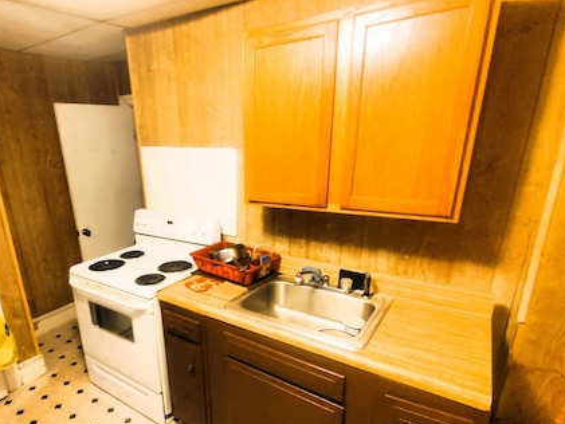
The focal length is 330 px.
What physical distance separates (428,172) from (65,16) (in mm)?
2149

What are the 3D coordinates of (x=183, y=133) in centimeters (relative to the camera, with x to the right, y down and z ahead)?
(-71, -53, 230)

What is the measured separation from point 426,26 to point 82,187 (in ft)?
9.04

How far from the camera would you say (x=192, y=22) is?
2.13m

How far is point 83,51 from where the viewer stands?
2753mm

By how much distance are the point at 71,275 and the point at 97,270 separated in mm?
172

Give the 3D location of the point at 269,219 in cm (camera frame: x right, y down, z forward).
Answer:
(-10, 6, 208)

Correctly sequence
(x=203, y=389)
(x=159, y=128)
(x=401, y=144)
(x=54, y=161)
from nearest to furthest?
1. (x=401, y=144)
2. (x=203, y=389)
3. (x=159, y=128)
4. (x=54, y=161)

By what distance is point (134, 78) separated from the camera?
242cm

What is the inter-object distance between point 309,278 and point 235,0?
5.21 ft

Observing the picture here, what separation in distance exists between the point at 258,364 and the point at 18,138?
2.75 m

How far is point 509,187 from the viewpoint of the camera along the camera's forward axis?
158cm

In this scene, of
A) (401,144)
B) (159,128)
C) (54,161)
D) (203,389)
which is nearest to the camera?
(401,144)

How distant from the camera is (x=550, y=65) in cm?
149

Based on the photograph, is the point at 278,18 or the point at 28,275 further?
the point at 28,275

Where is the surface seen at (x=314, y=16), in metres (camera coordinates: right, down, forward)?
(0.11, -0.77, 1.46)

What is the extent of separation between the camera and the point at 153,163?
245 centimetres

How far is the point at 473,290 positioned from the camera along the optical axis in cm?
167

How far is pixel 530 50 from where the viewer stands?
150 centimetres

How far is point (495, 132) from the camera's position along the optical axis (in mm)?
1569

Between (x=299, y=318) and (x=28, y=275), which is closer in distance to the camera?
(x=299, y=318)

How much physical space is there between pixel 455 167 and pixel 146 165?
6.63 feet
